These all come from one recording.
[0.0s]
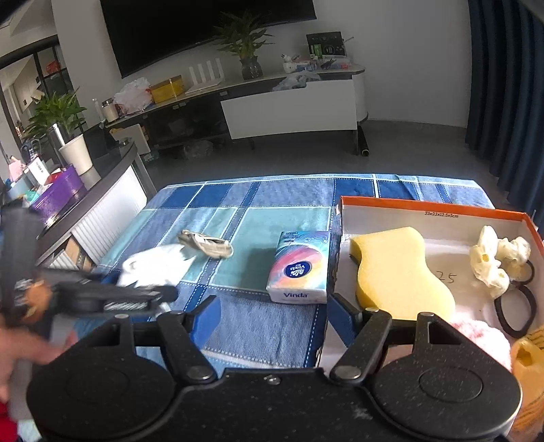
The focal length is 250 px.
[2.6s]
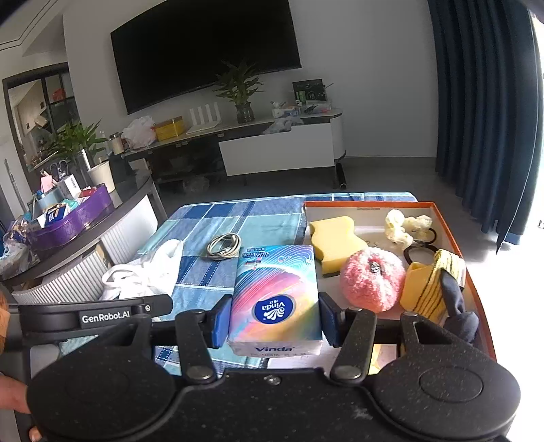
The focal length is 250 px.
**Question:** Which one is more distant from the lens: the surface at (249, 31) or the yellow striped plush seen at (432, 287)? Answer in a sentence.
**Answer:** Comparing how far the surface at (249, 31) and the yellow striped plush seen at (432, 287) are from the camera, the farther is the surface at (249, 31).

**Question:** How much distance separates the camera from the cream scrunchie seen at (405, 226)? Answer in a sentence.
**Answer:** The camera's distance to the cream scrunchie seen at (405, 226) comes out to 34.1 cm.

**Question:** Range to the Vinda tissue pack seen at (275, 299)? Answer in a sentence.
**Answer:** The Vinda tissue pack seen at (275, 299) is at a depth of 12.3 cm.

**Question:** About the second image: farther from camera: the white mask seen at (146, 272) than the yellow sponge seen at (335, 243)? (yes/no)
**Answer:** No.

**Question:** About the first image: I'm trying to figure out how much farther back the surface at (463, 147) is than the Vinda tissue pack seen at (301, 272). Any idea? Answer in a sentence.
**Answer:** Measured from the camera, the surface at (463, 147) sits behind the Vinda tissue pack seen at (301, 272) by 84.6 cm.

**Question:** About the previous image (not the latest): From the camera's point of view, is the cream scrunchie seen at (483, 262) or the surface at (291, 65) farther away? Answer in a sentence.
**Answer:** Of the surface at (291, 65) and the cream scrunchie seen at (483, 262), the more remote from the camera is the surface at (291, 65).

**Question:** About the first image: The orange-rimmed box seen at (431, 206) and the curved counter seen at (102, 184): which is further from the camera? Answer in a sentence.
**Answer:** Between the curved counter seen at (102, 184) and the orange-rimmed box seen at (431, 206), the one that lies farther from the camera is the curved counter.

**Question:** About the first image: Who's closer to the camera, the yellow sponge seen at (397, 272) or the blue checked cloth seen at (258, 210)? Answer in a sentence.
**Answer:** Between the blue checked cloth seen at (258, 210) and the yellow sponge seen at (397, 272), the nearer to the camera turns out to be the yellow sponge.

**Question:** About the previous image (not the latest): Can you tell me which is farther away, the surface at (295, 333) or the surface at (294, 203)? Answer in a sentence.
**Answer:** Of the surface at (295, 333) and the surface at (294, 203), the one with the larger depth is the surface at (294, 203).

